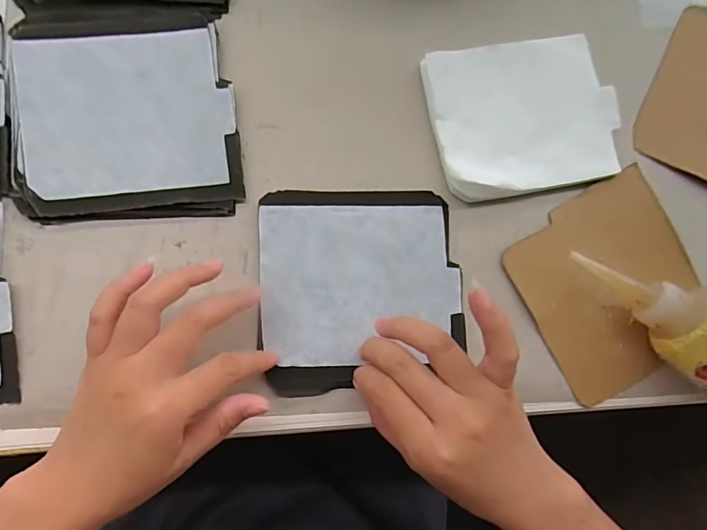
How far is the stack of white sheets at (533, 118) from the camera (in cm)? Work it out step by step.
Edge pixels: (433, 132), (618, 100)
Physical span ≈ 13.3 cm
Span in the image = √((618 − 433)² + (132 − 100)²) = 188 px
Focal length ≈ 460 px
Distance from the camera = focal length × physical span ÷ span in the image = 460 × 13.3 ÷ 188 = 32.5 cm
